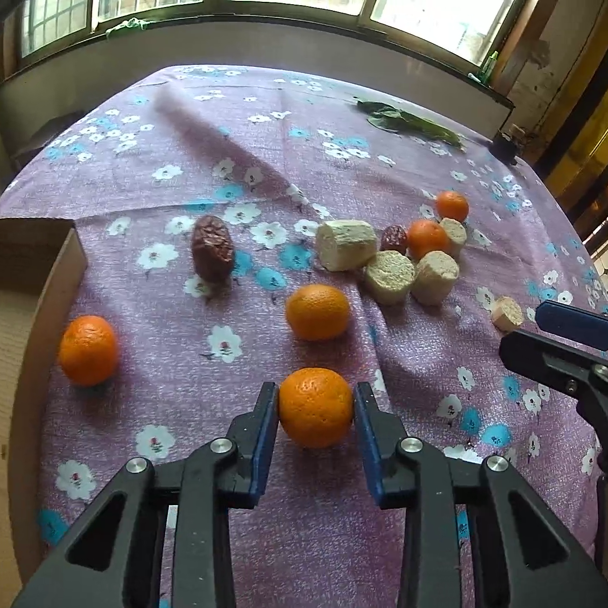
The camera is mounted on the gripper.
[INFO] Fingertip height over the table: 17 mm
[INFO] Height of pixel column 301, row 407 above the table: 35 mm
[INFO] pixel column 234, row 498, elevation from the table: 61 mm
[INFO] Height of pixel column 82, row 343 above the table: 28 mm
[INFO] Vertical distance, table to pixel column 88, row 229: 0 mm
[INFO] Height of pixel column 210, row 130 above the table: 23 mm
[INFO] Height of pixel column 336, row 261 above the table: 18 mm
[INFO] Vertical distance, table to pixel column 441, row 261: 29 mm
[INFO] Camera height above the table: 144 mm
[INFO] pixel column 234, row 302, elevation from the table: 0 mm
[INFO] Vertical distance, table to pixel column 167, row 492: 60 mm
